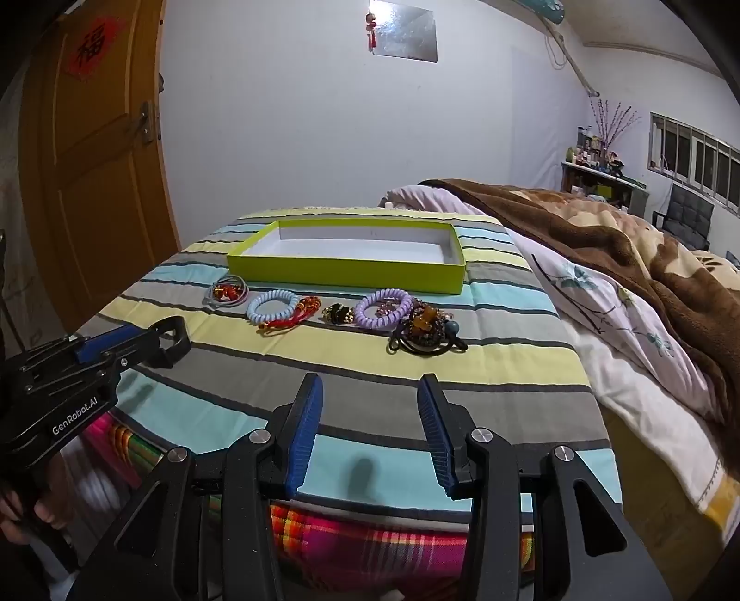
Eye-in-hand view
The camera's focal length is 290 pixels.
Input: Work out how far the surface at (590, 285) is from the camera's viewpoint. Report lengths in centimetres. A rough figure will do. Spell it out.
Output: Thirty-nine centimetres
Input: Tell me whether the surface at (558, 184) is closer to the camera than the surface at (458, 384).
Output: No
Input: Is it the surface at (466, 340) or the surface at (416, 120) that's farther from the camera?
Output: The surface at (416, 120)
